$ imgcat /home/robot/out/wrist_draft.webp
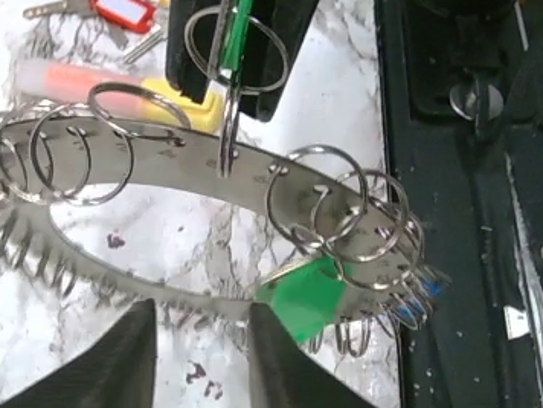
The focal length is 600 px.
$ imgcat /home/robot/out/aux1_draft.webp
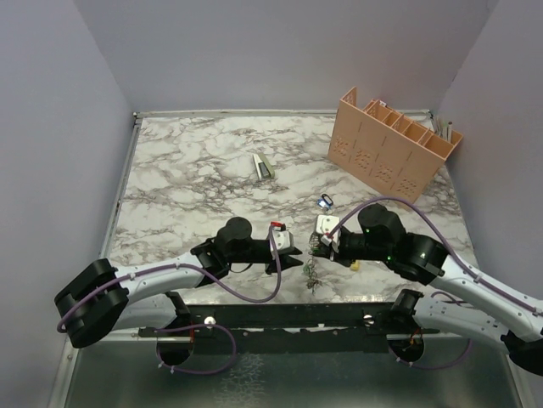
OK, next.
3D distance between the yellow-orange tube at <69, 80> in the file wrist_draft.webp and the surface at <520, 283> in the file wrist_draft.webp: 10 inches.
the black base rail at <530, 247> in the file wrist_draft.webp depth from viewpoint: 12 inches.
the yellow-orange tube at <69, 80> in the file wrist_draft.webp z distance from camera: 13 inches.
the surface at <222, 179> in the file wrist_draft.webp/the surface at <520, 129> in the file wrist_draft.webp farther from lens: The surface at <520, 129> in the file wrist_draft.webp.
